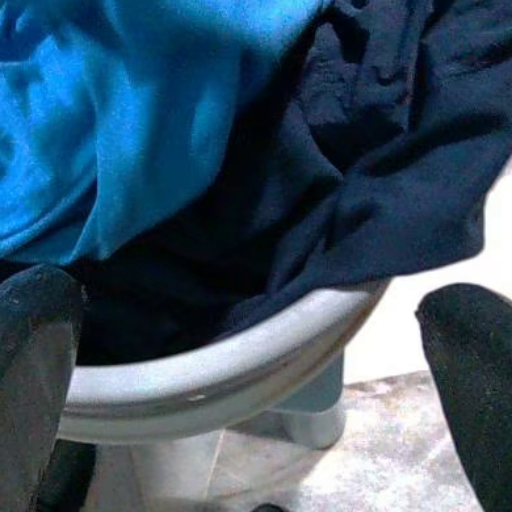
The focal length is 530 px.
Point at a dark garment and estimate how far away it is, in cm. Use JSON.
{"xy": [362, 163], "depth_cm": 20.7}
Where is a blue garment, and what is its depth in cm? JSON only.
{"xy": [40, 126], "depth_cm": 18.3}
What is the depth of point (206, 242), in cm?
22.6
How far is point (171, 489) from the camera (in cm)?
71.8
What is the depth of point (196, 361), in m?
0.19
